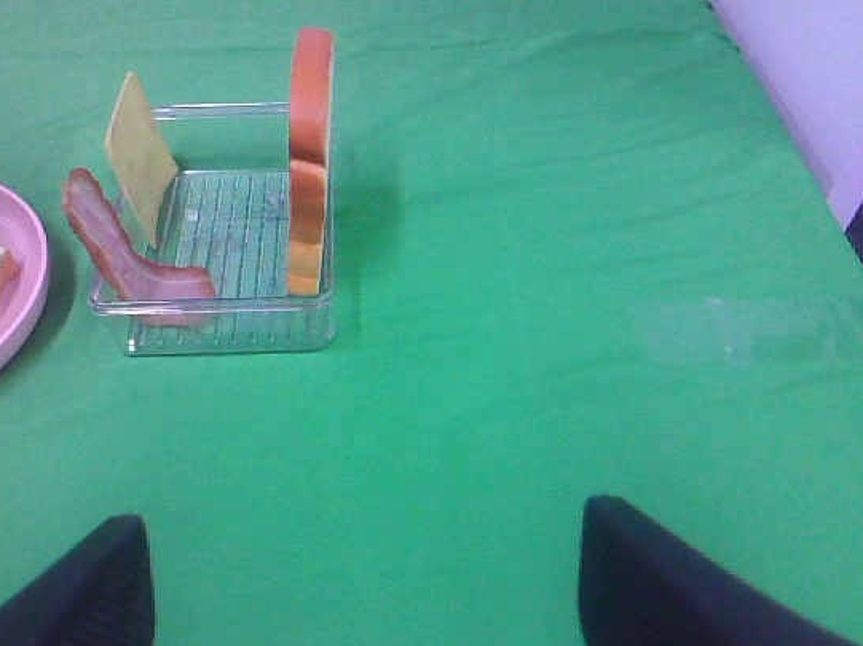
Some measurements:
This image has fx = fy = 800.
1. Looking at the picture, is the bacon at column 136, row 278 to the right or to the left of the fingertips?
Left.
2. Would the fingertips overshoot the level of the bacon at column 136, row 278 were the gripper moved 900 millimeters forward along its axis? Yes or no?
Yes.
